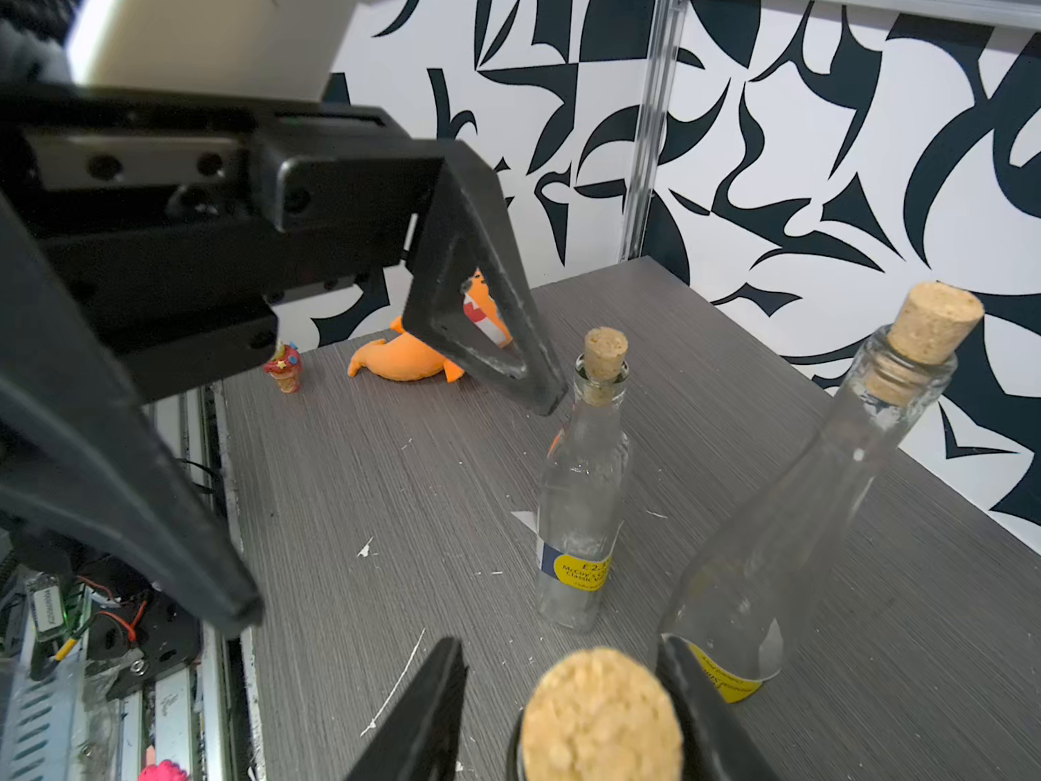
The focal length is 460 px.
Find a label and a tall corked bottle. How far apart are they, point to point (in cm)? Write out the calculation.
Label: pixel (585, 574), depth ~ 32.1 cm
Tall corked bottle: pixel (755, 577), depth ~ 23.4 cm
Difference across the image ~ 8.8 cm
Depth difference = 32.1 - 23.4 = 8.7 cm
Straight-line distance = sqrt(difference across the image**2 + depth difference**2) = sqrt(8.8**2 + 8.7**2) = 12.4 cm
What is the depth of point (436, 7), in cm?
55.5
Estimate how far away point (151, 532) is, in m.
0.07
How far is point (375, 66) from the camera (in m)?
0.56
